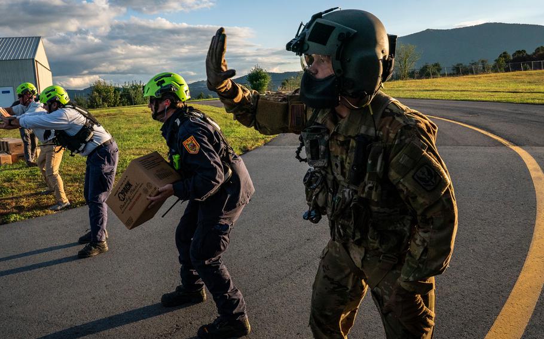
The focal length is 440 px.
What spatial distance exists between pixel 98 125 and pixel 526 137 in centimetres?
1009

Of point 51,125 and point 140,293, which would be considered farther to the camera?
point 51,125

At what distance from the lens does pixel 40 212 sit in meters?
7.24

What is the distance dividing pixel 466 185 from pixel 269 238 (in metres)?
3.63

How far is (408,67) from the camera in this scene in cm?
6675

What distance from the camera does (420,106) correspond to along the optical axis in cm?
2245

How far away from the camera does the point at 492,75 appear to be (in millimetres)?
52281

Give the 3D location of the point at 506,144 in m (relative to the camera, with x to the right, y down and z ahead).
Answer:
(5.48, -0.58, 10.36)

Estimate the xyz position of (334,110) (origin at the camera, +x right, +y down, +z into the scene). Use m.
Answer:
(0.34, -0.32, 2.42)

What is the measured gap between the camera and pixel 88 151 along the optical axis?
5648mm

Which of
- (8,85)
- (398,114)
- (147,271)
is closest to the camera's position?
(398,114)

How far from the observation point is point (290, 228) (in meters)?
5.71

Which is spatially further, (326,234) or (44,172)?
(44,172)

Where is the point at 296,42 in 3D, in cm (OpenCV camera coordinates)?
(13, -68, 236)

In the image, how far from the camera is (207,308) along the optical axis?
4.02 metres

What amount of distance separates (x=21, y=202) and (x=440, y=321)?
7.27m

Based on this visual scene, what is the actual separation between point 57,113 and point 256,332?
3911 millimetres

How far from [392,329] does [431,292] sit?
0.29 meters

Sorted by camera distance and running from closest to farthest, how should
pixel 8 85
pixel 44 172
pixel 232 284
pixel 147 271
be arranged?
pixel 232 284 < pixel 147 271 < pixel 44 172 < pixel 8 85

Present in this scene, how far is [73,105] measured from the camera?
19.9 ft

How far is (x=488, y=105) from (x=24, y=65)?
42.7 metres

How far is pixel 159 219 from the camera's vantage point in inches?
253

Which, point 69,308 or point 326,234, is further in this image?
point 326,234
